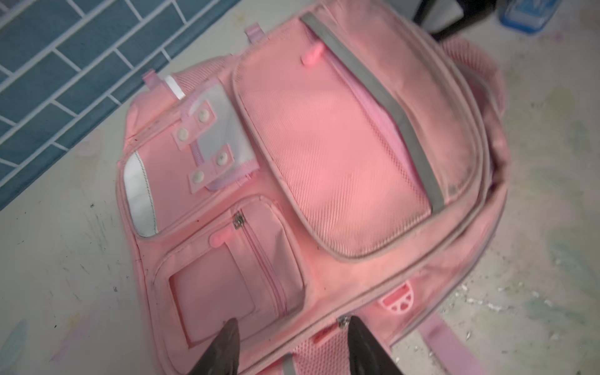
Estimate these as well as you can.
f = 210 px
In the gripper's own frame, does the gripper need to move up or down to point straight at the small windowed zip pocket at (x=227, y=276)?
down
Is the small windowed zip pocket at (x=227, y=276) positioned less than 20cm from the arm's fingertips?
yes
